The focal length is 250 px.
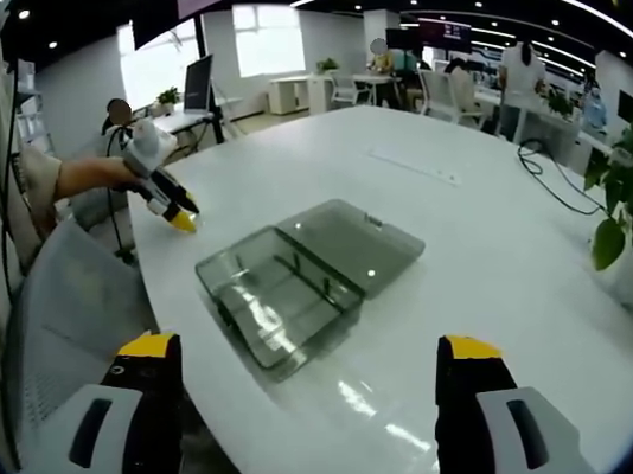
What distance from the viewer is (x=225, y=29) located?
10.710ft

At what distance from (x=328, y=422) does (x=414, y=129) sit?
0.891 m

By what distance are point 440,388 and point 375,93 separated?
3773mm

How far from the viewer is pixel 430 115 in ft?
6.188

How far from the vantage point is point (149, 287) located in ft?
1.007

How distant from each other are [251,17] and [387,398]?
220.09 inches

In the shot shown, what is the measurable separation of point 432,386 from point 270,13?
576.7 centimetres

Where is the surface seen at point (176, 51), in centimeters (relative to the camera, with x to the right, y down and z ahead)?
(-242.1, -319.3, 294.1)

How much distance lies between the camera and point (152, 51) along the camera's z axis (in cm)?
269.1

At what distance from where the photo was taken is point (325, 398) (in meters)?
0.193

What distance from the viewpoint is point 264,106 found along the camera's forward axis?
4496 mm

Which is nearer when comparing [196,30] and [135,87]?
[196,30]

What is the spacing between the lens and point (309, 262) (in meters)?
0.290

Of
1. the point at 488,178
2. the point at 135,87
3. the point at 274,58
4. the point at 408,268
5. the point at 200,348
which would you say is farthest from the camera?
the point at 274,58

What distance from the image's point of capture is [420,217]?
0.390m

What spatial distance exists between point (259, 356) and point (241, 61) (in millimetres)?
5150

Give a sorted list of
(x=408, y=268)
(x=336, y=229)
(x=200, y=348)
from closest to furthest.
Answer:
(x=200, y=348) → (x=408, y=268) → (x=336, y=229)

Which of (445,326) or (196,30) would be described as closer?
(445,326)

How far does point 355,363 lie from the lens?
0.721ft

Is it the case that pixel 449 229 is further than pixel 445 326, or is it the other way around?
pixel 449 229

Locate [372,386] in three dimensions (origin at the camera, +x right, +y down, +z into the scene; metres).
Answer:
(0.052, 0.139, 0.198)

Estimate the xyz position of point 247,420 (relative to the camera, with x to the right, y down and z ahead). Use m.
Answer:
(-0.061, 0.167, 0.177)

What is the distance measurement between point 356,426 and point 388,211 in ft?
1.078
